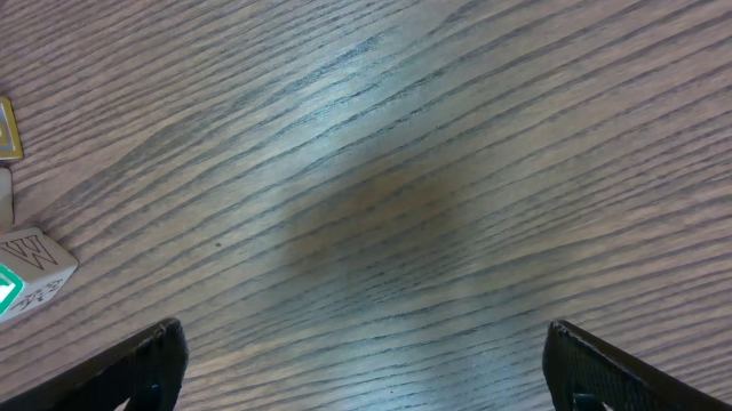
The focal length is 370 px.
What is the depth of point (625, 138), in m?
0.173
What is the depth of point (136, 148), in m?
0.186
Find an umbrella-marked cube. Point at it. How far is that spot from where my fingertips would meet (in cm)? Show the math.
Where the fingertips would meet: at (361, 339), depth ≈ 9.5 cm
Umbrella-marked cube: at (39, 266), depth ≈ 17.7 cm
Forward = object depth - fingertip depth = 17.7 - 9.5 = 8.2 cm
Right of the fingertips ≈ -15.6 cm
Down from the fingertips ≈ -0.4 cm
Straight-line distance = sqrt(forward^2 + right^2 + down^2) = sqrt(8.2^2 + (-15.6)^2 + (-0.4)^2) = 17.6 cm
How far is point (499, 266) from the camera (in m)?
0.185
